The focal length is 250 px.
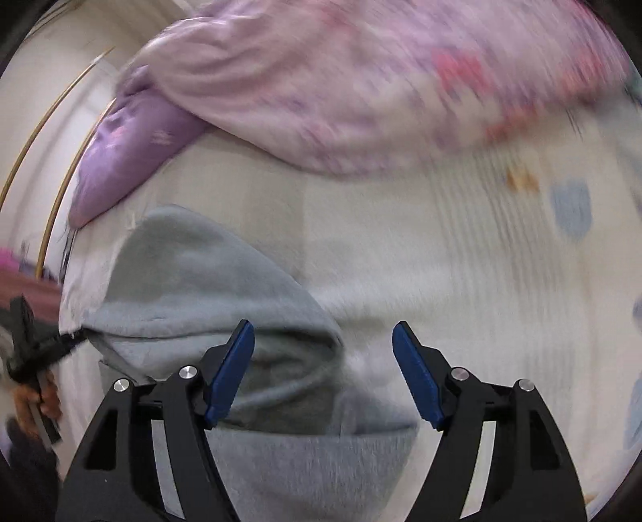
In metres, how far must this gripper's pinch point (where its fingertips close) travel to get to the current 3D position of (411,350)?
0.052

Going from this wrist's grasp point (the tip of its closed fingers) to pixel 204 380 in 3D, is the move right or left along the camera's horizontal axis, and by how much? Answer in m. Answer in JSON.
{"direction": "left", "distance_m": 0.041}

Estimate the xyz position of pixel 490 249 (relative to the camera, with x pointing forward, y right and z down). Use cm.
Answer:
(20.2, 16.8, -1.2)

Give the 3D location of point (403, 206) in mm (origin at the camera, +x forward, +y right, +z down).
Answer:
(243, 87, -57)

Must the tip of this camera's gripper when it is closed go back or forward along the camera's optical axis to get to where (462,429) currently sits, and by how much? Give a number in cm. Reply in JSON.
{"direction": "back", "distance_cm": 8.1}

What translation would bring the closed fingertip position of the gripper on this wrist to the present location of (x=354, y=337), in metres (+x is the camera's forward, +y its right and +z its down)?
(0.094, 0.030, 0.035)

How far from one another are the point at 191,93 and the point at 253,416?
19.33 inches

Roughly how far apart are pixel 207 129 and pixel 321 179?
0.902ft

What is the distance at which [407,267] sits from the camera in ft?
0.742

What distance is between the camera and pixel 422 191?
24.0 cm

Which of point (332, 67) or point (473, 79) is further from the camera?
point (332, 67)

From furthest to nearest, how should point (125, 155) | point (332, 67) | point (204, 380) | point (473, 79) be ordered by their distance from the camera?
point (125, 155) → point (332, 67) → point (473, 79) → point (204, 380)

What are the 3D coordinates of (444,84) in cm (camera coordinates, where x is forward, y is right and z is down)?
(19.1, 13.4, -19.2)

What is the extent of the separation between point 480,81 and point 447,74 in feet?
0.134

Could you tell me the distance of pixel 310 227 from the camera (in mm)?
270

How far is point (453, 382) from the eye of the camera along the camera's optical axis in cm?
6.7

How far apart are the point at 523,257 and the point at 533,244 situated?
0.022 m

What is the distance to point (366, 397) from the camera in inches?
7.89

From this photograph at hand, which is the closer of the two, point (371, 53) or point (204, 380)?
point (204, 380)

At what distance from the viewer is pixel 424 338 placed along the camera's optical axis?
0.203 m

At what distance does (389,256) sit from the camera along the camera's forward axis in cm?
23.5

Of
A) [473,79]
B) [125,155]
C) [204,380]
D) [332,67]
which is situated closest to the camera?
[204,380]

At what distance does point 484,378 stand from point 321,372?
151mm

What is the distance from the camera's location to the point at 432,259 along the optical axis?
220 mm

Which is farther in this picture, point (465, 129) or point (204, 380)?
point (465, 129)

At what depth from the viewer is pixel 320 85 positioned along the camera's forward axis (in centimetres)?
25.7

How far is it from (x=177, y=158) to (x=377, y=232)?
414 mm
